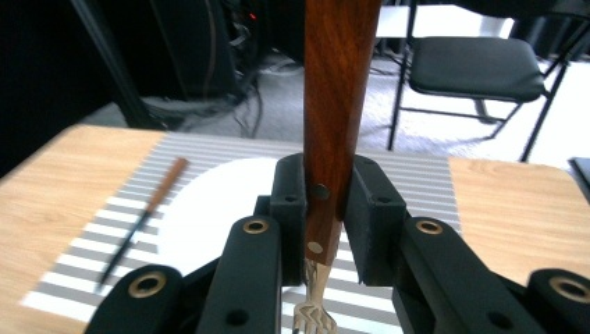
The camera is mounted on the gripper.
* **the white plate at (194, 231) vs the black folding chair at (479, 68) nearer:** The white plate.
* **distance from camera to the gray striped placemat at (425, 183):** 0.390 metres.
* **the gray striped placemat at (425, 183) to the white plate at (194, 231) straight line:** 0.296 metres.
